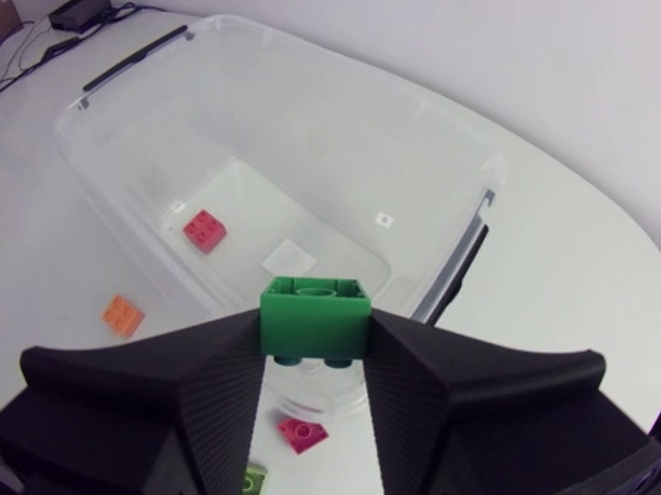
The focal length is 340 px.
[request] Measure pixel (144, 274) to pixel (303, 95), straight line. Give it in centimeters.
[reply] 24 cm.
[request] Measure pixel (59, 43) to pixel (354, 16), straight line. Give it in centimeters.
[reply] 74 cm.
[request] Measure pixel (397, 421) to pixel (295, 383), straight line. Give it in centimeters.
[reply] 7 cm.
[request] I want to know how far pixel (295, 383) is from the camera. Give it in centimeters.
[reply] 13 cm.
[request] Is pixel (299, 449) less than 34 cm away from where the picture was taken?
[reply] Yep.
